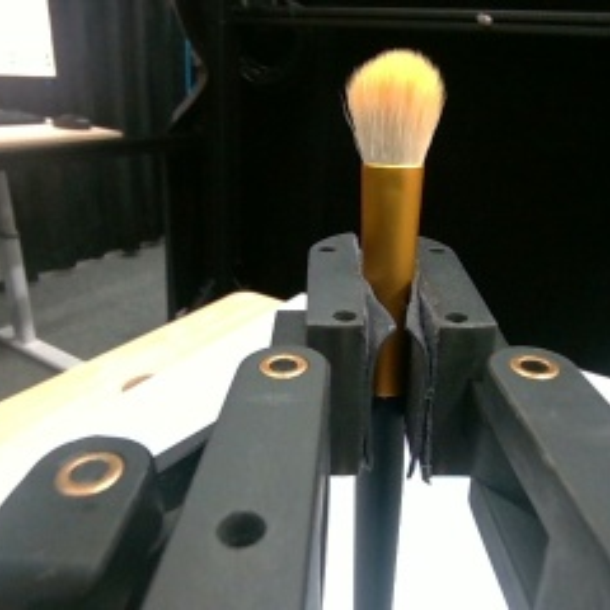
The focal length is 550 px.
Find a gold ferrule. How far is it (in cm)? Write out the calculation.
Pixel: (392, 184)
Opposite edges: (392, 166), (392, 395)
Size in the image = 395 - 166 = 229 px
True size ≈ 4.1 cm
Distance from the camera = focal length × true size / size in the image = 550 × 4.1 / 229 = 9.8 cm
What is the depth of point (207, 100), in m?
1.419
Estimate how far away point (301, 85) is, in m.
1.323
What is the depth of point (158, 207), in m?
2.675
